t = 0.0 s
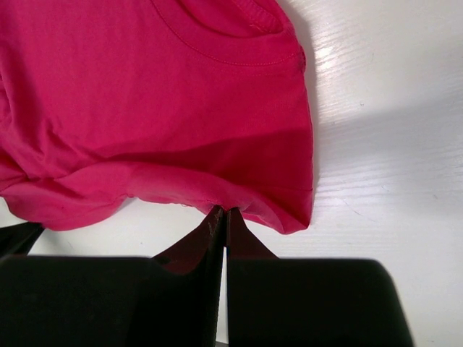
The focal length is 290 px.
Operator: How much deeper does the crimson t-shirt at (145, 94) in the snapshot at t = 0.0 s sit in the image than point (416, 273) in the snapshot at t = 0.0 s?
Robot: Around 4.9 cm, I think.
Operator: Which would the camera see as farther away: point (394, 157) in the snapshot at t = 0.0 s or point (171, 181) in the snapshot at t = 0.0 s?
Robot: Point (171, 181) in the snapshot at t = 0.0 s is further.
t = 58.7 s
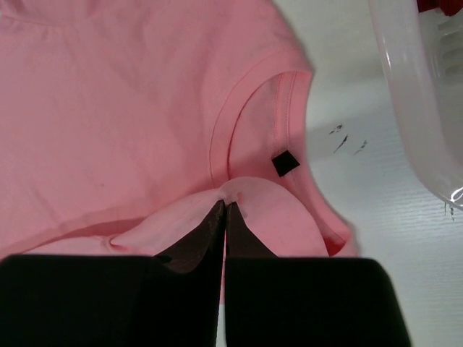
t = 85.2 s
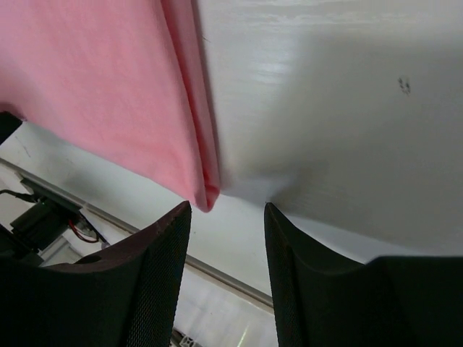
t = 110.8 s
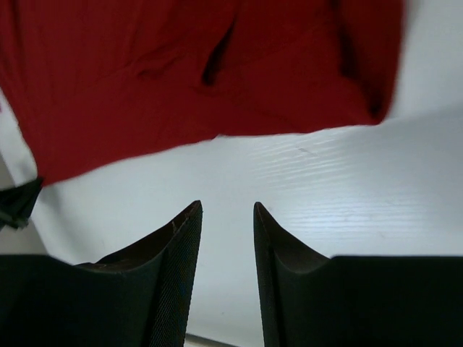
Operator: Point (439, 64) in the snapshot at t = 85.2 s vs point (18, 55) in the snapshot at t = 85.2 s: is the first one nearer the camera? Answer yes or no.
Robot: Yes
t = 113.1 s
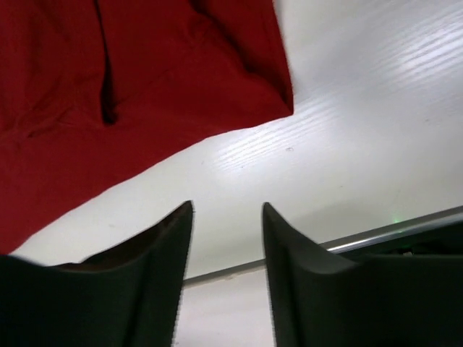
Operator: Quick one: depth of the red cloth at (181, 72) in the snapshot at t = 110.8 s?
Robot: It's roughly 28.3 cm from the lens.
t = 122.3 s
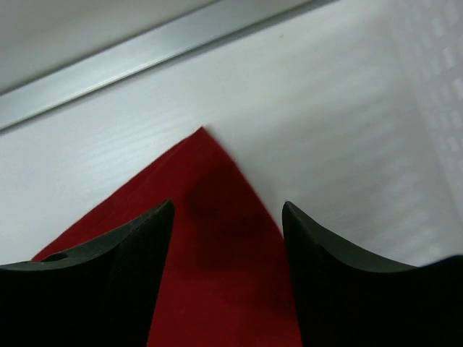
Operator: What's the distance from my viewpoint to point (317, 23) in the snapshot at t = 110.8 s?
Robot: 20.5 cm or so.
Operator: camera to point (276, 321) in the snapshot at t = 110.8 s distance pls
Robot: 6.9 cm, roughly.
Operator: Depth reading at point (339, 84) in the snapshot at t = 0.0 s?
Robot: Roughly 18.5 cm.
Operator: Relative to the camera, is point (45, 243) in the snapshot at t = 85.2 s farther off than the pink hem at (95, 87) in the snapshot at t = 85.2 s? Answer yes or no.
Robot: Yes
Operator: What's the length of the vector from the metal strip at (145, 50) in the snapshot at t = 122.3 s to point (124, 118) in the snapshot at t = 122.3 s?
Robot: I'd say 4.1 cm.
